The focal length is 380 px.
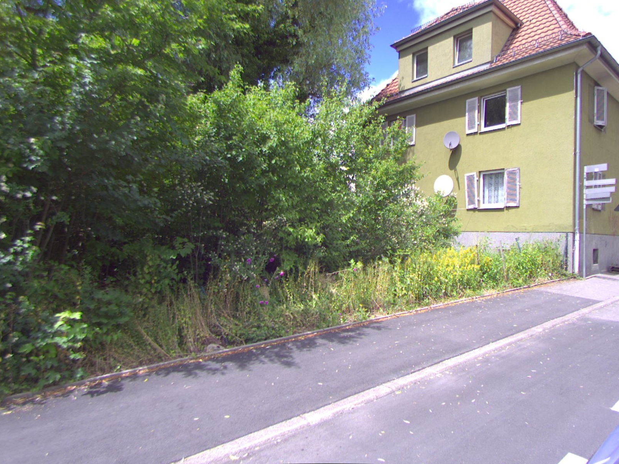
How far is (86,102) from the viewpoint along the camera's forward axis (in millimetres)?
3567

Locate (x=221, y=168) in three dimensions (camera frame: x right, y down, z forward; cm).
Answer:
(-129, -90, 567)

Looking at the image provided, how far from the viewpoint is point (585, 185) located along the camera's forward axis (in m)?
11.9

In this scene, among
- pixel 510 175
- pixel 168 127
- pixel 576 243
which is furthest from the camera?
pixel 510 175

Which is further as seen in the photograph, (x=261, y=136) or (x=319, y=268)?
(x=319, y=268)

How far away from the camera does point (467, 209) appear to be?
14320 mm

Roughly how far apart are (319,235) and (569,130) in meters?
10.2

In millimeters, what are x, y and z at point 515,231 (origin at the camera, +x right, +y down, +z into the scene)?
(7097, -36, 12870)

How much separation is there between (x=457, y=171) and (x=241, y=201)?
10934 millimetres

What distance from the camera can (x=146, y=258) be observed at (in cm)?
520

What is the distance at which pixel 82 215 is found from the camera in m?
5.21

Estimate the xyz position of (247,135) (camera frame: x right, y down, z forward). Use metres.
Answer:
(-0.96, -1.45, 6.05)

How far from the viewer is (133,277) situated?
501 centimetres

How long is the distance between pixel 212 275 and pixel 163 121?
2175mm

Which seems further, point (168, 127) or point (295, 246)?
point (295, 246)

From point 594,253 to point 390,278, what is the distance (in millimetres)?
9641

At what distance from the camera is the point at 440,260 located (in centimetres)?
825

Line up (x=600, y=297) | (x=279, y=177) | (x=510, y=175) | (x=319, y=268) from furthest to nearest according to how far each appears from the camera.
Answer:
(x=510, y=175), (x=600, y=297), (x=319, y=268), (x=279, y=177)

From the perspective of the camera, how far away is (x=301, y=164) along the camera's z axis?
6.68m

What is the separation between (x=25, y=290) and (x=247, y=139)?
3325 millimetres

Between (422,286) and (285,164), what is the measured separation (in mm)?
3502

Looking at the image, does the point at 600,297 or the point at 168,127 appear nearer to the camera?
the point at 168,127

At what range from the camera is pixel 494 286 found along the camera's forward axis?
8751mm
